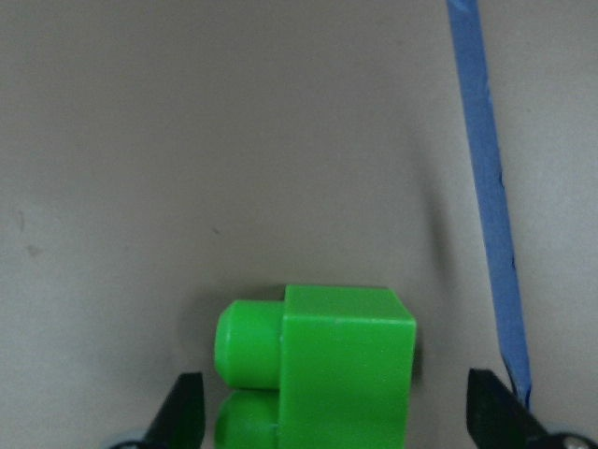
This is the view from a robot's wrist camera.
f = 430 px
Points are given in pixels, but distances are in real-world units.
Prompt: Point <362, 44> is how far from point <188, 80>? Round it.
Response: 6 cm

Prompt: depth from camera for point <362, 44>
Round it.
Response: 14 cm

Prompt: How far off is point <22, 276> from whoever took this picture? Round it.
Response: 15 cm

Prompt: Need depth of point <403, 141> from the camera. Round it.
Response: 15 cm

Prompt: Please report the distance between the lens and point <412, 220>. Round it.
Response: 15 cm

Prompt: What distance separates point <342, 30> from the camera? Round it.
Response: 14 cm

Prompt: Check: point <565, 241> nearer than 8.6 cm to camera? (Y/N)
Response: N

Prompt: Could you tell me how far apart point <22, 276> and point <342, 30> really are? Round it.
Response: 14 cm

